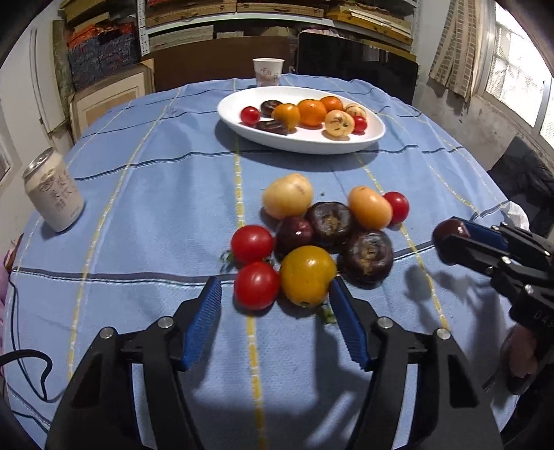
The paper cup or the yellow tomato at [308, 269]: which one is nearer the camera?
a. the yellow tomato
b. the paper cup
a. the yellow tomato
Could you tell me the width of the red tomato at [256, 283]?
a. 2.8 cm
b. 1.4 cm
a. 2.8 cm
